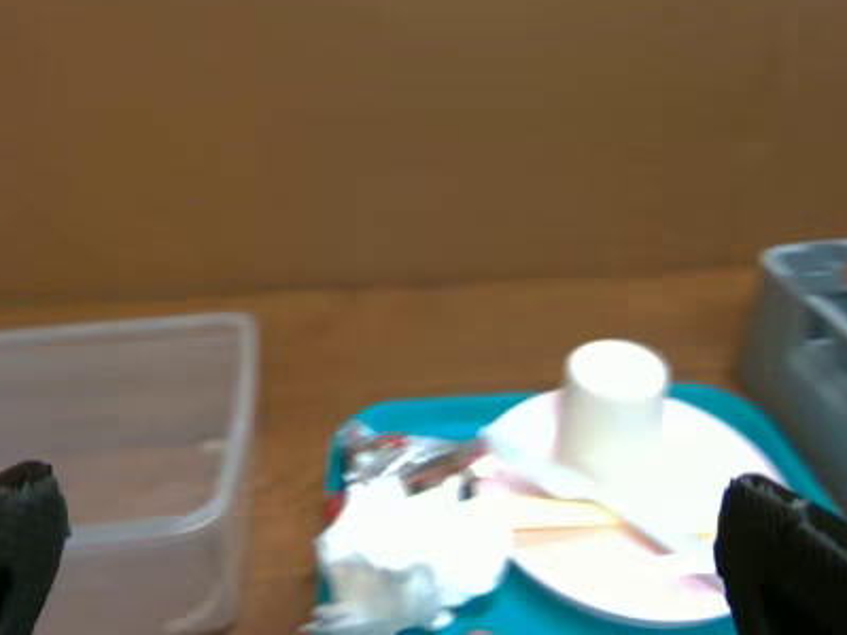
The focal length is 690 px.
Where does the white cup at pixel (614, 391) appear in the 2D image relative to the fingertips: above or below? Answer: Above
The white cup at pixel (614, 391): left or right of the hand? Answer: Right
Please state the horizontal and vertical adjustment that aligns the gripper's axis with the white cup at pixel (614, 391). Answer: 13.0 centimeters right, then 17.8 centimeters down
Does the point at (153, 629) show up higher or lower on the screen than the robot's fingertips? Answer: Lower
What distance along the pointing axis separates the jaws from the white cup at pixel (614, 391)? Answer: 25.7 centimeters
